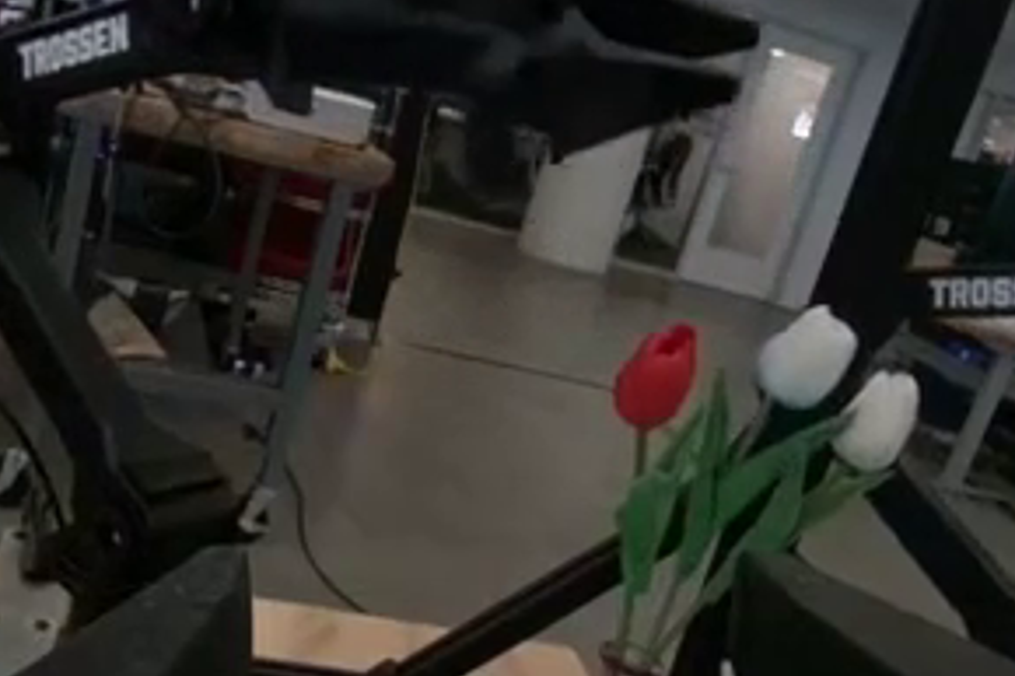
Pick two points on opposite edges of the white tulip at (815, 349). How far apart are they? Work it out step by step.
Physical size ≈ 4.6 cm
Opposite edges: (770, 395), (842, 323)
Apparent size = √((842 - 770)² + (395 - 323)²) = 102 px
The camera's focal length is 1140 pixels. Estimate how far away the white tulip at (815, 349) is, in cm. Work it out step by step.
Depth = focal length · physical size / apparent size = 1140 · 4.6 / 102 = 51.4 cm
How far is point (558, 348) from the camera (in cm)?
519.6
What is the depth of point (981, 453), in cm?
543.9
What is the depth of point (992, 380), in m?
5.28
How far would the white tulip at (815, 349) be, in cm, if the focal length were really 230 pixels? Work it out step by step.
Depth = focal length · physical size / apparent size = 230 · 4.6 / 102 = 10.4 cm
